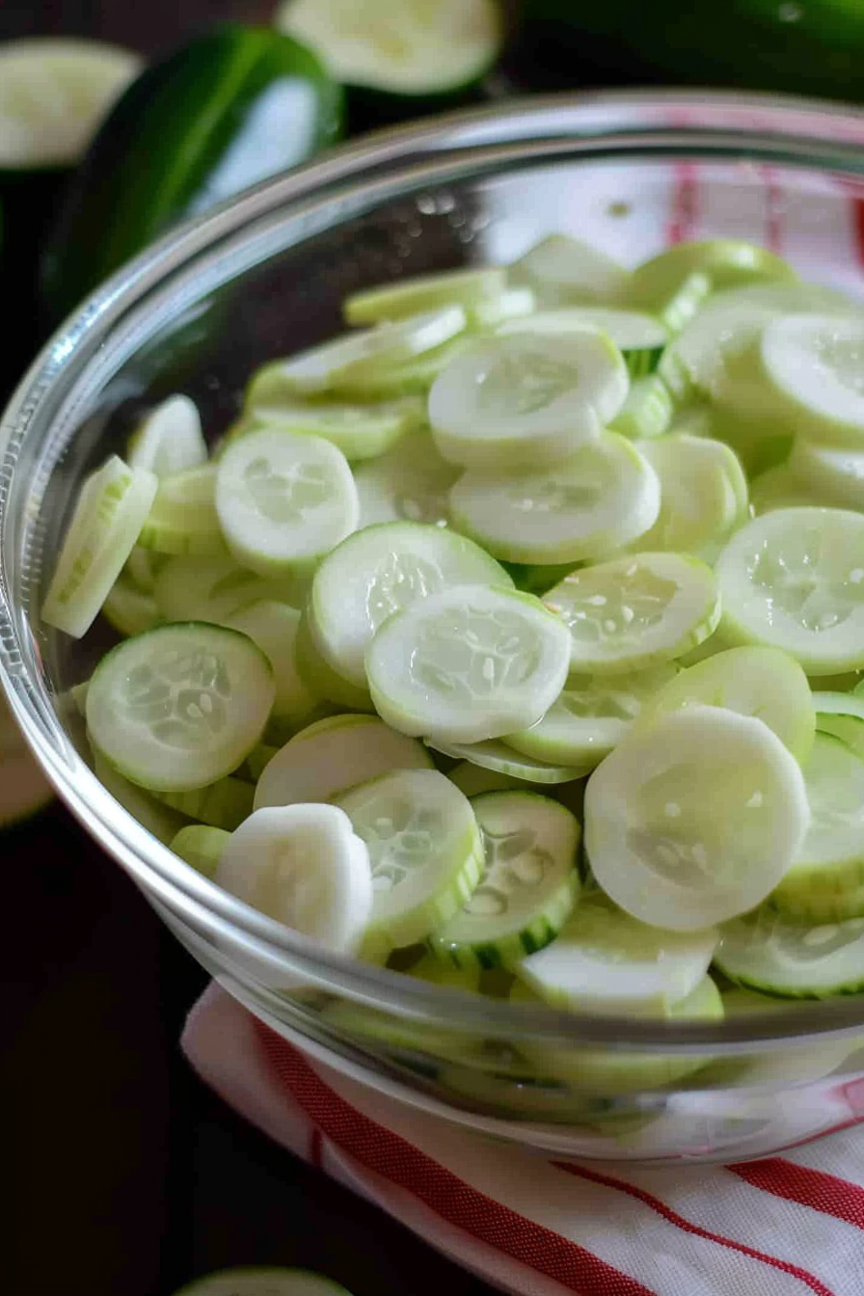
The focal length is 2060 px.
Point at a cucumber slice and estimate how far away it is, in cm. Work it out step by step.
Position in the image: (694, 817)
Edge pixels: (607, 892), (780, 744)
Size in the image = √((780 - 607)² + (892 - 744)²) = 228 px
Actual size ≈ 4.4 cm
Depth = focal length · actual size / size in the image = 2060 · 4.4 / 228 = 39.8 cm
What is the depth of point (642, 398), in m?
0.498
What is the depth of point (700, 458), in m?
0.479
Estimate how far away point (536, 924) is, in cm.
39.0
